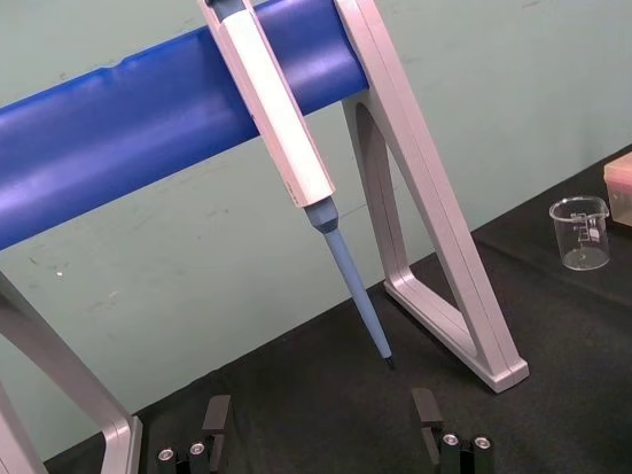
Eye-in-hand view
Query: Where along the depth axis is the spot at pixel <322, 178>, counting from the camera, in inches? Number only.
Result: 8
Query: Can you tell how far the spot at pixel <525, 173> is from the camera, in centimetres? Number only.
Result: 86
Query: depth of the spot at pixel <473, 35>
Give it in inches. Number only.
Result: 29
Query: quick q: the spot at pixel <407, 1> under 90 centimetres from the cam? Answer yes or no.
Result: Yes.
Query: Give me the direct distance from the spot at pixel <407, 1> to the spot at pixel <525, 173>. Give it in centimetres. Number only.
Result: 39
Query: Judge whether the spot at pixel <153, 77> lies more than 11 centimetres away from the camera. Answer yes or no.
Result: Yes.
